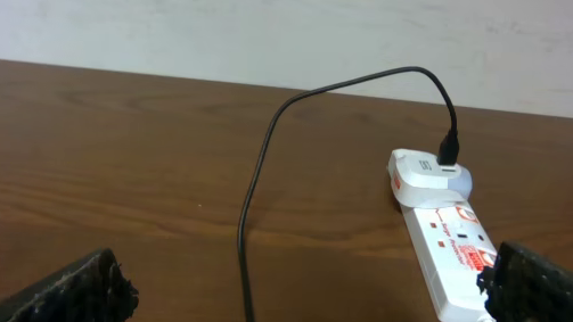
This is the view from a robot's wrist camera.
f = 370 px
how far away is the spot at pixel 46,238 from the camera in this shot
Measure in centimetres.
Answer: 31.0 cm.
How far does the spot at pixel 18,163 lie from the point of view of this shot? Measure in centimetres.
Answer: 39.1 cm.
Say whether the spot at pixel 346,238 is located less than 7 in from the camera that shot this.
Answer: No.
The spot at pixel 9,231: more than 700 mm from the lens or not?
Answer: No.
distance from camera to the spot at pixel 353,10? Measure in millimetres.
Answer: 540 mm.
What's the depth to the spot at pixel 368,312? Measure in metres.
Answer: 0.272 m.
